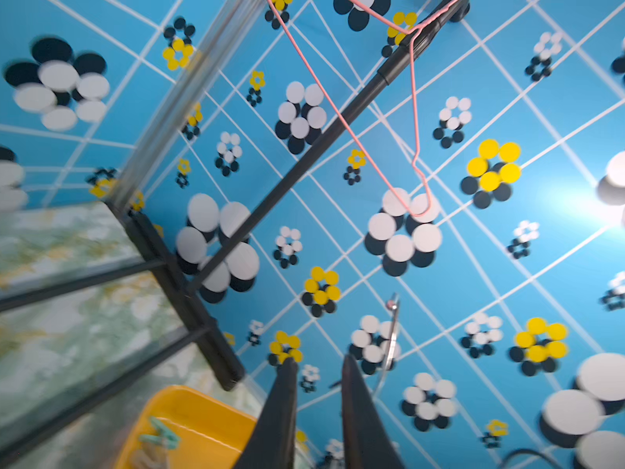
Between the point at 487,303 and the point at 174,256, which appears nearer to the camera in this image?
the point at 487,303

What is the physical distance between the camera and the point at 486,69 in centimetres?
37.8

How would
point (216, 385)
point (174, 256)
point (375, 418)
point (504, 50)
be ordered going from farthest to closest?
point (174, 256) > point (216, 385) > point (504, 50) > point (375, 418)

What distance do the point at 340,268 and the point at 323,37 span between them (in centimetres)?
38.8

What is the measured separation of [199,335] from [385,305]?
0.360 metres

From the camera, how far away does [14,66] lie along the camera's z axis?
317 mm

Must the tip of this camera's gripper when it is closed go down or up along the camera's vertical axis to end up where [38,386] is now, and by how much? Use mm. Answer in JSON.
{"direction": "down", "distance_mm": 132}

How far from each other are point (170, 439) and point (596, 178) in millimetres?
706

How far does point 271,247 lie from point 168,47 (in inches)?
14.87

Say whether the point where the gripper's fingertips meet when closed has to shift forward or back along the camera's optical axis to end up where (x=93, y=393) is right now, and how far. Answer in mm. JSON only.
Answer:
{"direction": "forward", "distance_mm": 255}

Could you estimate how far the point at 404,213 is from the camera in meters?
0.456

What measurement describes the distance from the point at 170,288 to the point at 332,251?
33.7 cm

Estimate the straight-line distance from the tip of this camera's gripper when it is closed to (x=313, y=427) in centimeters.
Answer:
61.9

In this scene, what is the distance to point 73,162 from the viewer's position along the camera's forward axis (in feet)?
1.574

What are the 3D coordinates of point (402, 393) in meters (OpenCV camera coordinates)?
(0.176, 0.288, 0.524)

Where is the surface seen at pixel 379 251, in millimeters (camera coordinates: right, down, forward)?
(123, 28, 482)

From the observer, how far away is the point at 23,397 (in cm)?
32.6

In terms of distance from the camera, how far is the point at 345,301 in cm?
52.2

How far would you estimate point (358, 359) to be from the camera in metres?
0.538

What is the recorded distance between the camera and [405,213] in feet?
1.495

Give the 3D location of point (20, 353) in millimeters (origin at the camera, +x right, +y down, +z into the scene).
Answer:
(-372, 140, 344)

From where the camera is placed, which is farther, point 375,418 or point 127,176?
point 127,176

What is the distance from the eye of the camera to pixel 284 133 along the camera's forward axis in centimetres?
49.2

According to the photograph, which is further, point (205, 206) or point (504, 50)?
point (205, 206)

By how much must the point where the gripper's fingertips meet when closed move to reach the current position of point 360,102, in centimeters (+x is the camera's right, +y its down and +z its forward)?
(7.2, -23.1, 28.5)

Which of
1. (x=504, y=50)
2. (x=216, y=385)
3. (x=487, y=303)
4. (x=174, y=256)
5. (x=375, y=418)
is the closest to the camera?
(x=375, y=418)

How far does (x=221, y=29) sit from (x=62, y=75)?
0.252 metres
